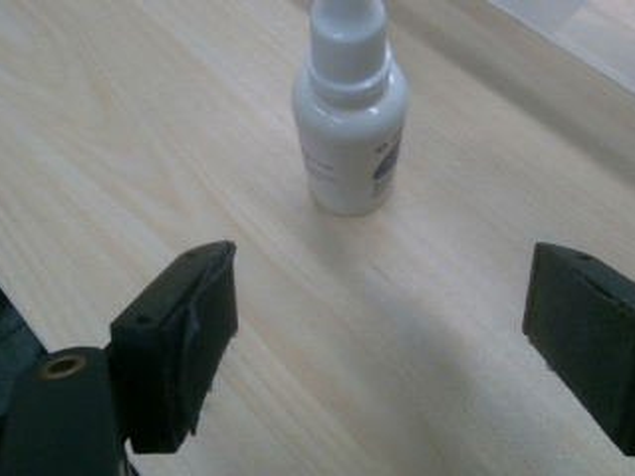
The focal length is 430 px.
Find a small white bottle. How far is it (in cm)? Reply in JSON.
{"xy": [350, 110], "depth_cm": 10.6}
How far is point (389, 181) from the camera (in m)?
0.142
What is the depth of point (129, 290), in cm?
14.5
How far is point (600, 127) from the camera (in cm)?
16.1
